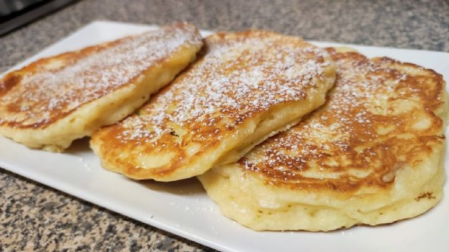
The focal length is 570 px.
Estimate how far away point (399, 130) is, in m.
0.24
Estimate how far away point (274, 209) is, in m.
0.22
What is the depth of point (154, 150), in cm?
25.0
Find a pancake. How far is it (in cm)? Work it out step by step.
Pixel: (218, 107)
Edges: (104, 165), (325, 51)
Size in the image = √((325 − 104)² + (165 − 51)²) = 249 px
True size ≈ 11.4 cm
Distance from the camera = focal length × true size / size in the image = 570 × 11.4 / 249 = 26.1 cm
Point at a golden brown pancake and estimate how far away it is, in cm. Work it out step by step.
Pixel: (346, 155)
Edges: (226, 215), (447, 105)
Size in the image = √((447 − 226)² + (215 − 105)²) = 247 px
True size ≈ 10.1 cm
Distance from the camera = focal length × true size / size in the image = 570 × 10.1 / 247 = 23.3 cm
